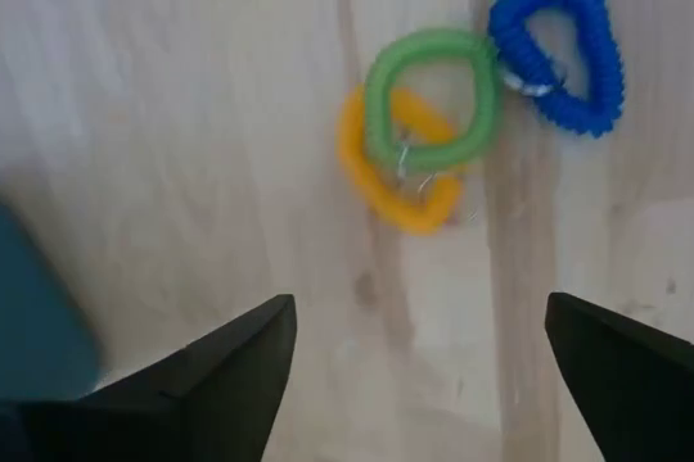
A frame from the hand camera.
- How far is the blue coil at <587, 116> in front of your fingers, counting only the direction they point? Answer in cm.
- Approximately 4.6 cm
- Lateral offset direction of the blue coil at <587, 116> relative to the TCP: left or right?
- Right
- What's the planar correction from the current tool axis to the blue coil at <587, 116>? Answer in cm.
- Right: 5.9 cm, up: 4.6 cm
